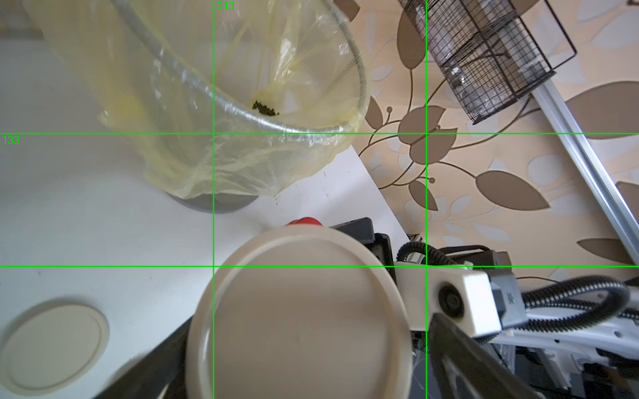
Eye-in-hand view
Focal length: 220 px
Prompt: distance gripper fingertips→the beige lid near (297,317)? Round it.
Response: 2 centimeters

